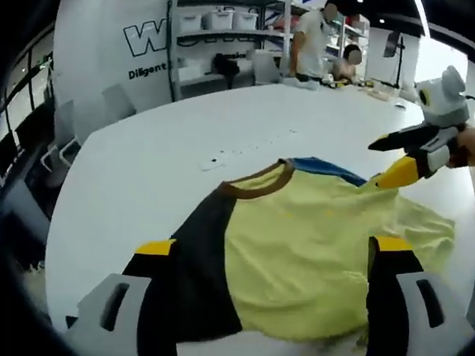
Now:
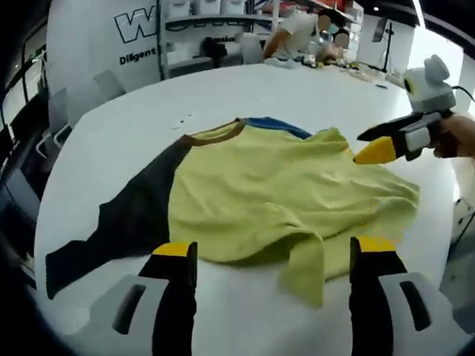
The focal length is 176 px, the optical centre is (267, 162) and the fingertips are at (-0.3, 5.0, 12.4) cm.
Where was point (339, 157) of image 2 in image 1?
[393, 204]
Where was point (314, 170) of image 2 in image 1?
[375, 224]
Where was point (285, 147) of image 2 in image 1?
[343, 198]
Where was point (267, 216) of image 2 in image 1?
[348, 288]
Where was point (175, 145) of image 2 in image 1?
[215, 197]
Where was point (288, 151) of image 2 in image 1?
[348, 203]
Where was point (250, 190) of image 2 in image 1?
[320, 257]
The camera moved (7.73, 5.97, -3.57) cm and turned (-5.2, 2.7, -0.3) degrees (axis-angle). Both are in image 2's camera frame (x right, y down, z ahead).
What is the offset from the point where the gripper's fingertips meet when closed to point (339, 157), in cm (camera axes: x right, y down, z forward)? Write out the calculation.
Same point in image 1: (393, 204)
Lens distortion: too large to triangulate
Depth ≈ 28.9 cm
Right of the camera ≈ 12.6 cm
Down from the camera ≈ -0.9 cm
Offset = (right, down, depth) − fingertips = (12.6, -0.9, 28.9) − (-0.3, 5.0, 12.4) = (12.9, -5.9, 16.5) cm
Between the fingers? no
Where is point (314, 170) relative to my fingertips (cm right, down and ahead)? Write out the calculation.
Same point in image 1: (375, 224)
Lens distortion: too large to triangulate
Depth ≈ 26.7 cm
Right of the camera ≈ 7.3 cm
Down from the camera ≈ 1.2 cm
Offset = (right, down, depth) − fingertips = (7.3, 1.2, 26.7) − (-0.3, 5.0, 12.4) = (7.6, -3.8, 14.3) cm
Between the fingers? no
